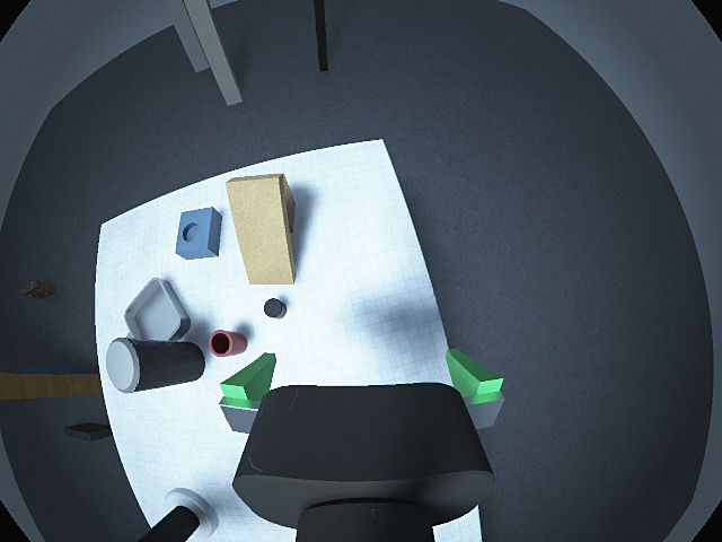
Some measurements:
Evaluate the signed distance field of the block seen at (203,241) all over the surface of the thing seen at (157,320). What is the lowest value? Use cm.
4.4
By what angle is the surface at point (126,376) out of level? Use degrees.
1
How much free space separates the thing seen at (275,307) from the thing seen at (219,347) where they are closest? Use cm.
4.3
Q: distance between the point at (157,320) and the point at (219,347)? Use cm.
13.2
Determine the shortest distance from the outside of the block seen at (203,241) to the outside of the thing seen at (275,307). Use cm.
10.5
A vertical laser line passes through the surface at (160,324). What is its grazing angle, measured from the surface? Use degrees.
90
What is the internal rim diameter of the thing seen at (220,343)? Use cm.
2.3
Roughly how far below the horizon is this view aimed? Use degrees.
75
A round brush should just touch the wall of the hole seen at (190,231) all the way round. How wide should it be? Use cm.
2.7
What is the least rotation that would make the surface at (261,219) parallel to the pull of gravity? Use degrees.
39
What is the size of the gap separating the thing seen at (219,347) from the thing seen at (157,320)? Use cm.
6.3
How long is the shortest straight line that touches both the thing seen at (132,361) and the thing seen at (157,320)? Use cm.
0.8
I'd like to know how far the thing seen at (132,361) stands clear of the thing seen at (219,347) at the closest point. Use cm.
3.7
